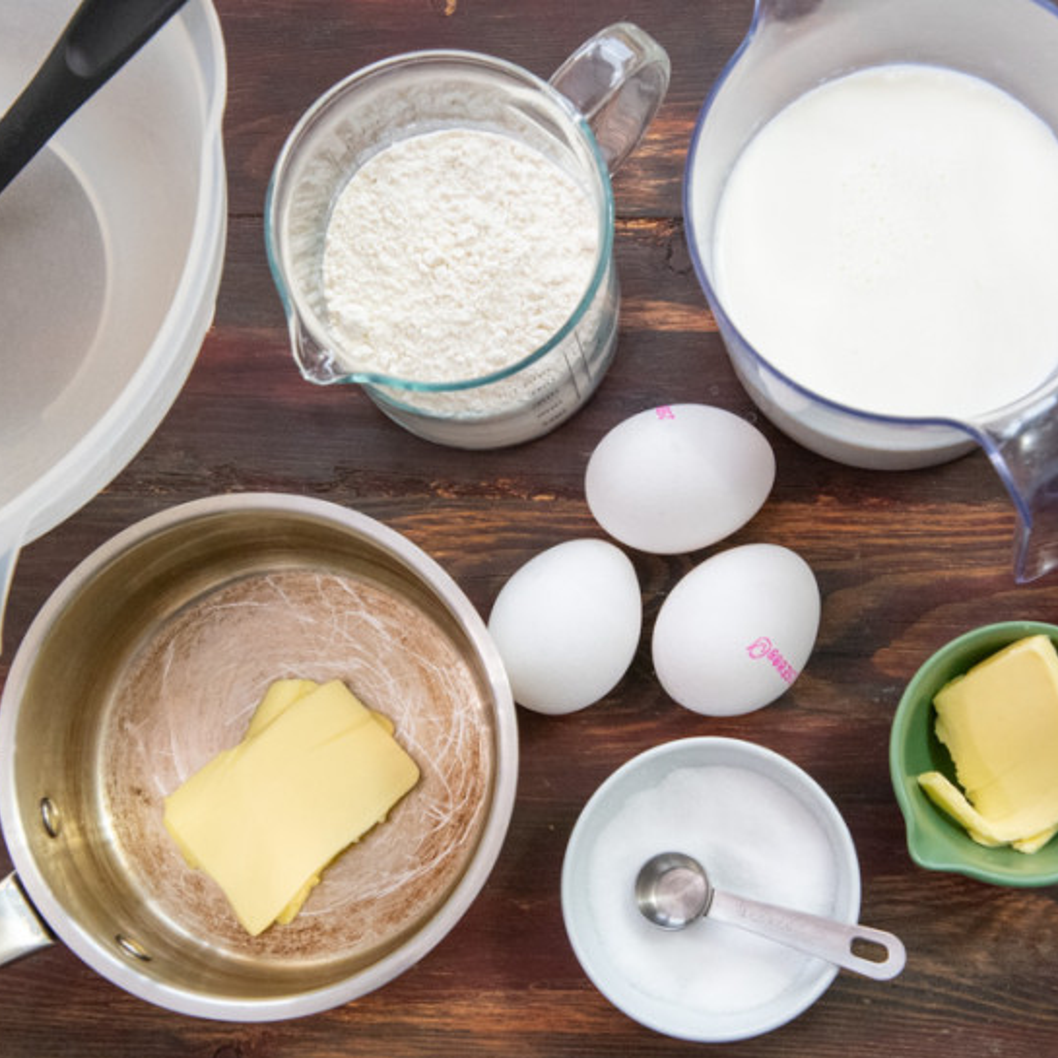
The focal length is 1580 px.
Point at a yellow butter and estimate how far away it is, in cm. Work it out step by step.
Pixel: (288, 798)
Endpoints: (212, 876), (371, 713)
Span in the image = sqrt((371 - 212)**2 + (876 - 713)**2) = 228 px
True span ~ 7.0 cm
Depth = focal length * true span / span in the image = 1580 * 7.0 / 228 = 48.5 cm
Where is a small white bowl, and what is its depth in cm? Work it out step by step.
Pixel: (738, 857)
Endpoints: (668, 1035), (742, 740)
Span in the image = sqrt((742 - 668)**2 + (1035 - 740)**2) = 304 px
True span ~ 9.3 cm
Depth = focal length * true span / span in the image = 1580 * 9.3 / 304 = 48.3 cm
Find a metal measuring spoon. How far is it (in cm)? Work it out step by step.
Pixel: (796, 930)
Endpoints: (637, 878), (903, 961)
Span in the image = sqrt((903 - 637)**2 + (961 - 878)**2) = 279 px
True span ~ 8.3 cm
Depth = focal length * true span / span in the image = 1580 * 8.3 / 279 = 47.0 cm
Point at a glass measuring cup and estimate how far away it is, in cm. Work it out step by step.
Pixel: (490, 105)
Endpoints: (379, 406), (616, 24)
Span in the image = sqrt((616 - 379)**2 + (406 - 24)**2) = 450 px
True span ~ 13.2 cm
Depth = focal length * true span / span in the image = 1580 * 13.2 / 450 = 46.3 cm
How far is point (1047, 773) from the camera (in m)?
0.45
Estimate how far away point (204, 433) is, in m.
0.51
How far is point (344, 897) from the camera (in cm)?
49.4
